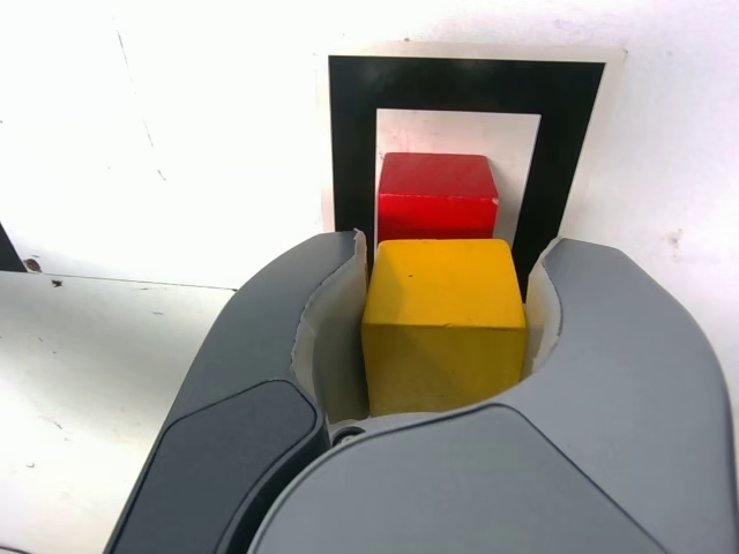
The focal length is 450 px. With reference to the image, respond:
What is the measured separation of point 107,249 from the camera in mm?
225

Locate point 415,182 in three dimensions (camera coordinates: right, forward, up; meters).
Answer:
(0.017, 0.157, 0.033)

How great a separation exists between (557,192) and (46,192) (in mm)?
229

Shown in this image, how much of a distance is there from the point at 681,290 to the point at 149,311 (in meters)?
0.265

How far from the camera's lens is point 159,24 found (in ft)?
0.535

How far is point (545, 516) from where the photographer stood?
0.050m

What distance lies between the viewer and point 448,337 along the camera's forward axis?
110 mm

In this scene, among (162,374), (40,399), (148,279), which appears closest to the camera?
(148,279)

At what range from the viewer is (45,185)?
20.8cm

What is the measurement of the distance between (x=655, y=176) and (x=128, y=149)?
0.216m

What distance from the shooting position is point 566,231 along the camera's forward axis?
0.192 metres

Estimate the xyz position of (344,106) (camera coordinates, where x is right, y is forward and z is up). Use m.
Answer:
(-0.008, 0.173, 0.066)

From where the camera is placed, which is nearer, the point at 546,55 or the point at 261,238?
the point at 546,55

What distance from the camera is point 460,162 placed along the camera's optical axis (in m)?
0.172

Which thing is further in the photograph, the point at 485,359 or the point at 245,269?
the point at 245,269

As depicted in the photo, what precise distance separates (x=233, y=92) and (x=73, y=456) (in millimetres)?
322

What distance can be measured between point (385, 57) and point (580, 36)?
0.218 feet

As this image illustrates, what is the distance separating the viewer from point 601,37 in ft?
0.493

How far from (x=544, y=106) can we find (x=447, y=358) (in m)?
0.107

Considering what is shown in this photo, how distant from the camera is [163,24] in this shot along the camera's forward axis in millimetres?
163

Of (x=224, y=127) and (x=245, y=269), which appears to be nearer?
(x=224, y=127)

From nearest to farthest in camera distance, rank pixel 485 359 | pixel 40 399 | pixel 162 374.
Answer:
pixel 485 359 < pixel 162 374 < pixel 40 399

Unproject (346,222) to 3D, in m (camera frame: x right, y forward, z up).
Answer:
(-0.008, 0.201, 0.025)
